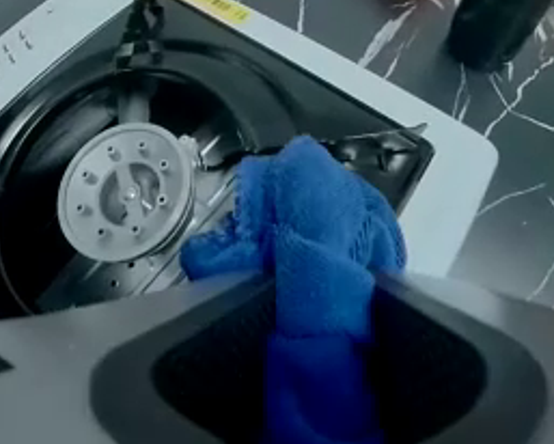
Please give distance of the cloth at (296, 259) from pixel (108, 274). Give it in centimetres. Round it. 10 cm
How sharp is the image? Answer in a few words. Rather soft and slightly blurry.
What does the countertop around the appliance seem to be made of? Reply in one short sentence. It looks like dark marble or a marble-patterned stone with white veins.
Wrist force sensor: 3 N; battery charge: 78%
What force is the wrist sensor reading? 3 N
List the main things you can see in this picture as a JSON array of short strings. ["blue cloth", "round metal part with small holes", "appliance with a black top and white edge", "yellow label", "dark veined countertop", "dark object on the countertop", "gripper"]
